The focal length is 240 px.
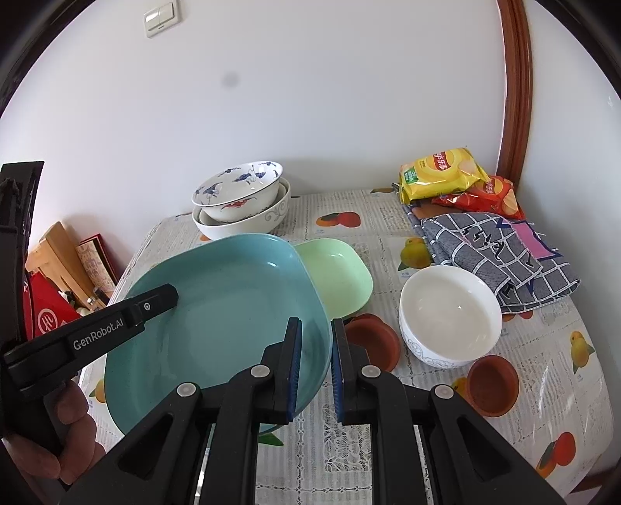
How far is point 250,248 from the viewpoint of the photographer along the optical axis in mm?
176

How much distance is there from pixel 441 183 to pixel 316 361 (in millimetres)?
413

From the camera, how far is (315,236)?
0.415m

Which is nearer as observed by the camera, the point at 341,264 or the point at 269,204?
the point at 341,264

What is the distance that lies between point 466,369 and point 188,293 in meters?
0.300

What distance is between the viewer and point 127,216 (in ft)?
1.804

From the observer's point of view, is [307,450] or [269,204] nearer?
[307,450]

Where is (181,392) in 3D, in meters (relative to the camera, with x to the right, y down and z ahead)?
(-0.043, 0.041, 0.060)

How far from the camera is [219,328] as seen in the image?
147 mm

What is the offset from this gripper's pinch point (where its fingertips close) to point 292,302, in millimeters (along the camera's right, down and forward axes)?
(-16, -13, 17)

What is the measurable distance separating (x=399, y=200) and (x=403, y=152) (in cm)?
12.6

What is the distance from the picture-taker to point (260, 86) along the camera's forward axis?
0.383m

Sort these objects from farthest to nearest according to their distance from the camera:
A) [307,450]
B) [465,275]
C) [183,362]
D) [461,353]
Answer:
1. [465,275]
2. [461,353]
3. [307,450]
4. [183,362]

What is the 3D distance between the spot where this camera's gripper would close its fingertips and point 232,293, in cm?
7.1

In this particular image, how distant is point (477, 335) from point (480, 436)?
228mm

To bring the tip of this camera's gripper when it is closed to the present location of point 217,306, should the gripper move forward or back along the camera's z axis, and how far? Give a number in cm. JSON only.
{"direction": "forward", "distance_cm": 2.8}

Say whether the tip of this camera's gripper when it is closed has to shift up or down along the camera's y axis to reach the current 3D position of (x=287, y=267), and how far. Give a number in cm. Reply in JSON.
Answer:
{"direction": "up", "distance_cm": 3.5}

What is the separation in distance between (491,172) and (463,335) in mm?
551

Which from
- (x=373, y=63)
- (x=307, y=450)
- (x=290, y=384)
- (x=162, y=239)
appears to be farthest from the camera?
(x=162, y=239)

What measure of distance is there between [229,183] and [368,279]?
36.4 cm

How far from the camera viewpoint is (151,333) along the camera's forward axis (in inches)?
5.56

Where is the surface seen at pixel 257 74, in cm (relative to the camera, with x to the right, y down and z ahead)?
(-11.8, -39.0, 36.4)

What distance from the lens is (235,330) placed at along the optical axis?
0.475 feet

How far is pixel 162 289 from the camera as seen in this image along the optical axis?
15.0 centimetres

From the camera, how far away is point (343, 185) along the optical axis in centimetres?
54.2

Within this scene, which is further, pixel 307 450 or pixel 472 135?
pixel 472 135

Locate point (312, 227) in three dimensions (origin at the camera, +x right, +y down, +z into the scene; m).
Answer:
(-0.005, -0.070, 0.440)
